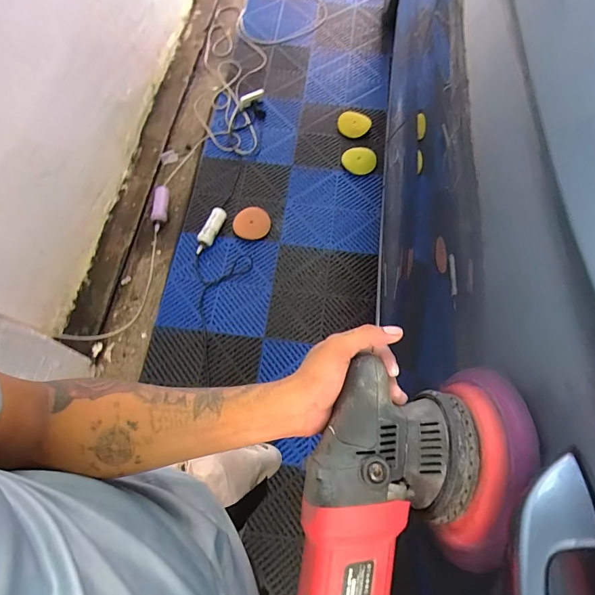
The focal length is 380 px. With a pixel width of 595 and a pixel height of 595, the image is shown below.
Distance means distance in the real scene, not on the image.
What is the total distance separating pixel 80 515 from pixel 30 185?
51.46 inches

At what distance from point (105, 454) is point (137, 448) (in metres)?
0.026

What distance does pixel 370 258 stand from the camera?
4.762 ft

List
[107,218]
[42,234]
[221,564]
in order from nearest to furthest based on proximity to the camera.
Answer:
1. [221,564]
2. [42,234]
3. [107,218]

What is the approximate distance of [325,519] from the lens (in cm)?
27.9

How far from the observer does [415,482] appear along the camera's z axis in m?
0.306

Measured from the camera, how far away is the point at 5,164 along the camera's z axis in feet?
3.831

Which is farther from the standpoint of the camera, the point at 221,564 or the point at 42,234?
the point at 42,234

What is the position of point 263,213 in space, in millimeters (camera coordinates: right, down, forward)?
(-135, -332, 1531)

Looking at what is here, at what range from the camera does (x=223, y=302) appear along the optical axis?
1.412 metres

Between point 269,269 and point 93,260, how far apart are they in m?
0.688

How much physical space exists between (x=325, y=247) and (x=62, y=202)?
96.0cm

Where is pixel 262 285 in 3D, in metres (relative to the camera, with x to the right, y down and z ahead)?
(-0.130, -0.044, 1.432)

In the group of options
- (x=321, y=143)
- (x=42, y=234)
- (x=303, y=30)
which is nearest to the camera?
(x=42, y=234)

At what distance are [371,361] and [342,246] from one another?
1206 millimetres

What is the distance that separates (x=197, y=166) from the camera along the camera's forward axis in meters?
1.667

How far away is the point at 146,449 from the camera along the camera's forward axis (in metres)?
0.326

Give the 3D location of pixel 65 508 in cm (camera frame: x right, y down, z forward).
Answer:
(-15.8, 14.3, 25.3)

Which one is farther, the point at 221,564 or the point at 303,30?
the point at 303,30

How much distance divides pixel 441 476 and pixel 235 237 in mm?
1321

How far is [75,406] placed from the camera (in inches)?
12.73

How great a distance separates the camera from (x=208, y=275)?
1464mm

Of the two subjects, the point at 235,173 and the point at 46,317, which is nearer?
the point at 46,317
